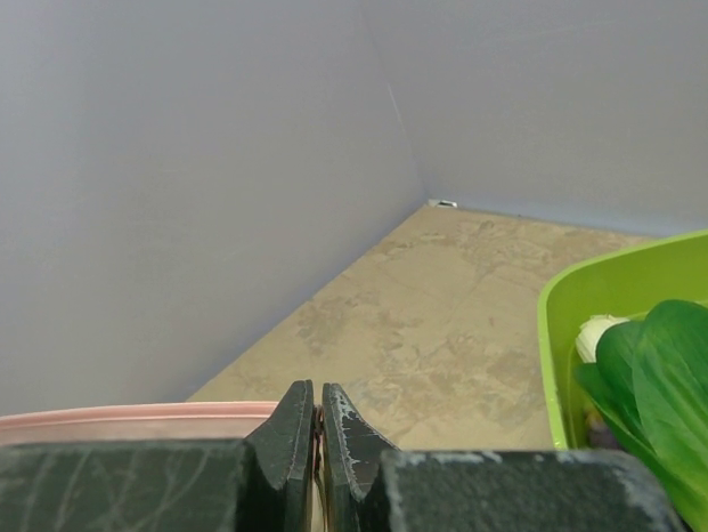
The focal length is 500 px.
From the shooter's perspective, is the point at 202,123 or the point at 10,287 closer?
the point at 10,287

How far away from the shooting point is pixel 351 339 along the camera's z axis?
0.634 meters

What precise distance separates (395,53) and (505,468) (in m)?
0.782

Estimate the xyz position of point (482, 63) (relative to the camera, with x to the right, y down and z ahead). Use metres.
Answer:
(0.163, -0.258, 0.640)

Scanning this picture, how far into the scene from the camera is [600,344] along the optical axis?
36.9cm

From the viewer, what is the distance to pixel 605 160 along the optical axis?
0.593m

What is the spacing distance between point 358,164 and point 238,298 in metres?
0.282

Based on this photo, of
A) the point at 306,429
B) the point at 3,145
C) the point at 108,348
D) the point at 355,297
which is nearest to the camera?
the point at 306,429

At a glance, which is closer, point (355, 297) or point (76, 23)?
point (76, 23)

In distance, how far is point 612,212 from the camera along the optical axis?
2.044 ft

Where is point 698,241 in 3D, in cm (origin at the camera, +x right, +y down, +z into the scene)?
(29.5, -2.1, 43.8)

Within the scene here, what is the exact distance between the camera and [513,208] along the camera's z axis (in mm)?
741

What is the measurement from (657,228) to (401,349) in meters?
0.327

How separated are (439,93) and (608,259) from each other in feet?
1.239

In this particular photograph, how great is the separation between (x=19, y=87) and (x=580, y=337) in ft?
2.034

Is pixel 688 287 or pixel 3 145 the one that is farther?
pixel 3 145

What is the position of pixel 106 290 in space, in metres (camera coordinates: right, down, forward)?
(-0.311, 0.031, 0.603)

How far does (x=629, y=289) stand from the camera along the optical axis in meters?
0.462

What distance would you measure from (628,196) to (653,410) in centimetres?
36.7

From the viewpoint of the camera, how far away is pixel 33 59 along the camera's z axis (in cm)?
51.5

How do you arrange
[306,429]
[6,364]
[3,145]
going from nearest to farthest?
[306,429] → [3,145] → [6,364]

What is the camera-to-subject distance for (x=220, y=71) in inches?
24.99

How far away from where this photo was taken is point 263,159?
695 millimetres
